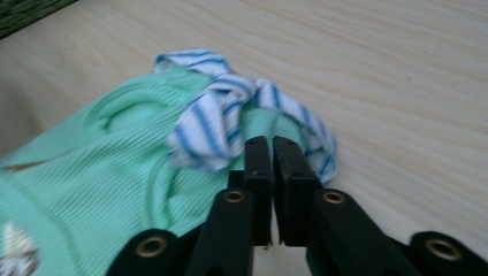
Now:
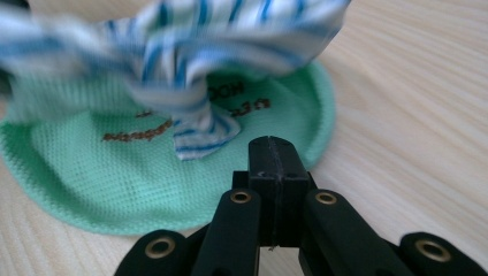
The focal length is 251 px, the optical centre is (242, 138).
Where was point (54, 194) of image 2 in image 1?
out of view
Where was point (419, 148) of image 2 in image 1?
out of view
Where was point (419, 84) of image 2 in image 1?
hidden
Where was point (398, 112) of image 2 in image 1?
hidden
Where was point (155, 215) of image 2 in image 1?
out of view
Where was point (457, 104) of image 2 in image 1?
hidden
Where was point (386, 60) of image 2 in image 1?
hidden
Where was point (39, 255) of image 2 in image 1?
out of view
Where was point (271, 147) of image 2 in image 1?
on the gripper
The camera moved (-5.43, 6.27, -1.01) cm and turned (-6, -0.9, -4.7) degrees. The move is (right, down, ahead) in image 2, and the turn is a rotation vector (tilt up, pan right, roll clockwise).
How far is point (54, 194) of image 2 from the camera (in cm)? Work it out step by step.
Match in image 1: out of view, so can't triangulate
Depth by eye ≈ 11.1 cm
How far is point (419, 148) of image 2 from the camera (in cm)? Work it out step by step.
Match in image 1: out of view, so can't triangulate
Depth by eye ≈ 12.9 cm
